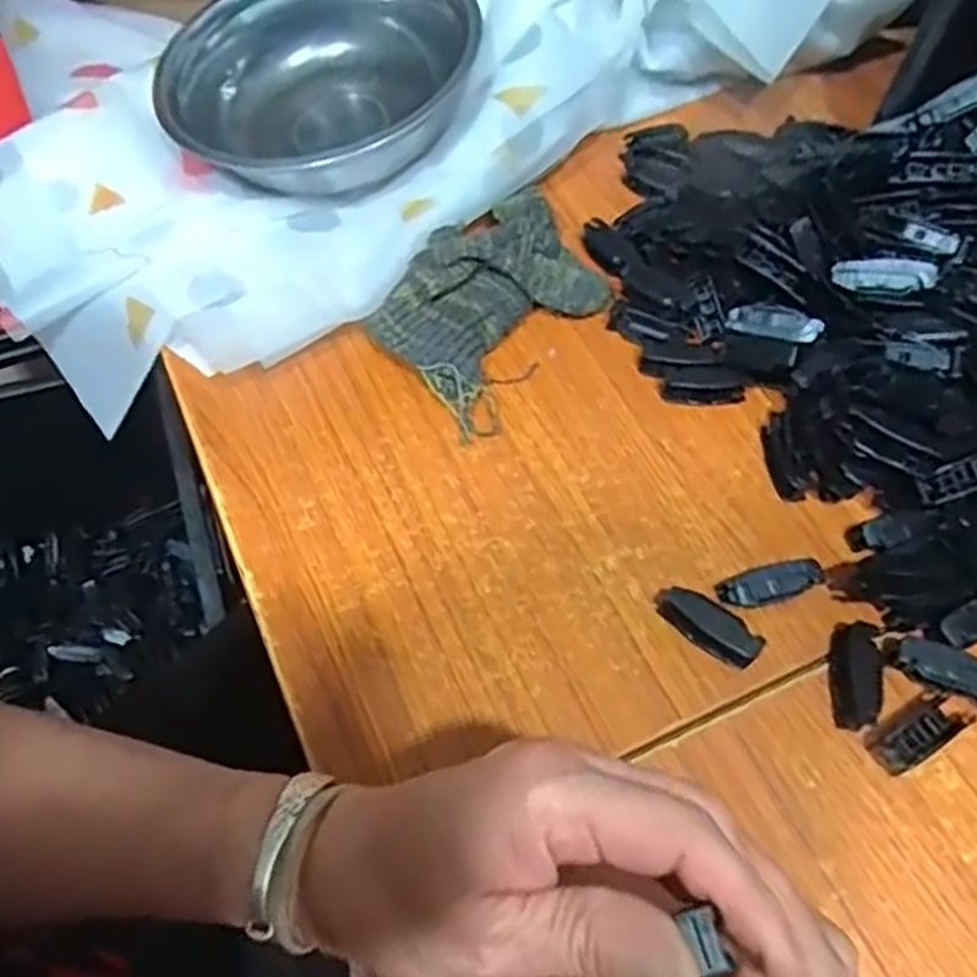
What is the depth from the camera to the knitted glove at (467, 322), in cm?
48.3
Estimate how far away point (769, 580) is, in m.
0.399
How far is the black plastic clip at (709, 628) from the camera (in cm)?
39.5
